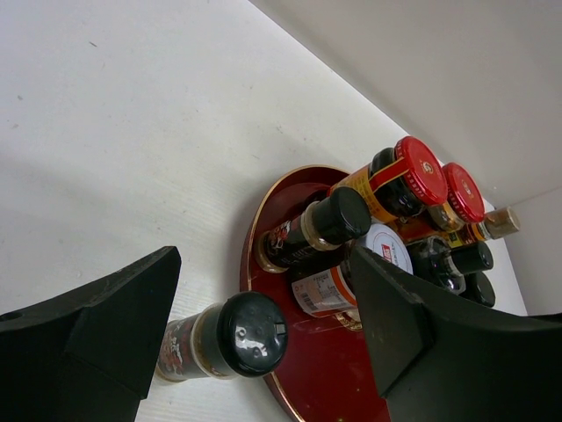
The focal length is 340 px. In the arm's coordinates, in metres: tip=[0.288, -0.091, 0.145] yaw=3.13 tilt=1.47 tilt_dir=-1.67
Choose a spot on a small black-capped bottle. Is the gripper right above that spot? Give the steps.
Small black-capped bottle: pixel (336, 220)
Going straight down, the gripper lands at: (148, 318)
Error right in the picture ≈ 0.082 m
Error up in the picture ≈ 0.060 m
Picture right, in the arm's axes = (cos(yaw), sin(yaw)) = (cos(3.13), sin(3.13)) = (-1.000, 0.012)
Picture up, in the arm's axes = (-sin(yaw), cos(yaw)) = (-0.012, -1.000)
Move = error right × picture right + error up × picture up = 0.082 × (-1.000, 0.012) + 0.060 × (-0.012, -1.000) = (-0.083, -0.059) m
Goal = tip + move = (0.288, -0.091) + (-0.083, -0.059) = (0.205, -0.150) m
Distance to move = √((-0.083)² + (-0.059)²) = 0.102 m
Lined up (within 0.02 m)? 0.102 ≥ 0.02, so no
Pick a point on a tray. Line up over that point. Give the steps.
Tray: pixel (322, 382)
Going straight down, the gripper lands at: (148, 318)
Error right in the picture ≈ 0.164 m
Error up in the picture ≈ -0.030 m
Picture right, in the arm's axes = (cos(yaw), sin(yaw)) = (cos(3.13), sin(3.13)) = (-1.000, 0.012)
Picture up, in the arm's axes = (-sin(yaw), cos(yaw)) = (-0.012, -1.000)
Move = error right × picture right + error up × picture up = 0.164 × (-1.000, 0.012) + (-0.030) × (-0.012, -1.000) = (-0.164, 0.032) m
Goal = tip + move = (0.288, -0.091) + (-0.164, 0.032) = (0.124, -0.059) m
Distance to move = √((-0.164)² + 0.032²) = 0.167 m
Lined up already (within 0.02 m)? 0.167 ≥ 0.02, so no
